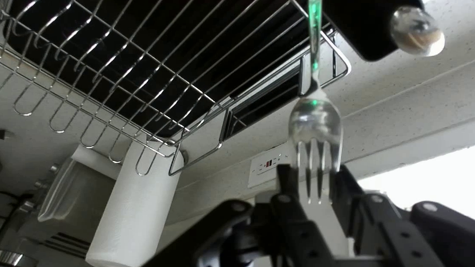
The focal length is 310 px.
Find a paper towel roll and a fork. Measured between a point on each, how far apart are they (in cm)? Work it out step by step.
Paper towel roll: at (124, 244), depth ~ 60.4 cm
Fork: at (314, 116), depth ~ 15.4 cm
Offset across the image ~ 33.9 cm
Depth offset = 60.4 - 15.4 = 45.0 cm
Distance = sqrt(offset across the image**2 + depth offset**2) = sqrt(33.9**2 + 45.0**2) = 56.3 cm
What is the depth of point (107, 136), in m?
0.75
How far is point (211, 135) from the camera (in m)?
0.69
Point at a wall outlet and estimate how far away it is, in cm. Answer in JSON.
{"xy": [273, 157], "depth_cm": 68.5}
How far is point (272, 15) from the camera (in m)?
0.36
